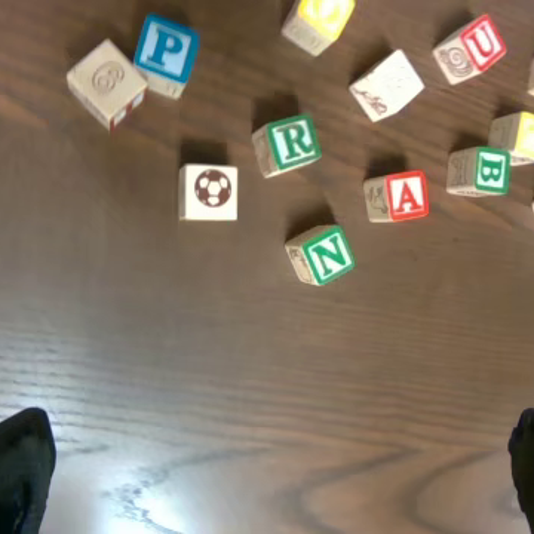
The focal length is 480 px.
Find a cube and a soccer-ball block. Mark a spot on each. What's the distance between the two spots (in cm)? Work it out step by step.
Cube: pixel (319, 249), depth: about 29.8 cm
Soccer-ball block: pixel (206, 180), depth: about 27.2 cm
Difference in the image plane: about 7.6 cm
Depth difference = 29.8 - 27.2 = 2.6 cm
Distance = sqrt(difference in the image plane^2 + depth difference^2) = sqrt(7.6^2 + 2.6^2) = 8.0 cm
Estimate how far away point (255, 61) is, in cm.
30.8
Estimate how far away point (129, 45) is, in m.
0.283
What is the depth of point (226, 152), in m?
0.305
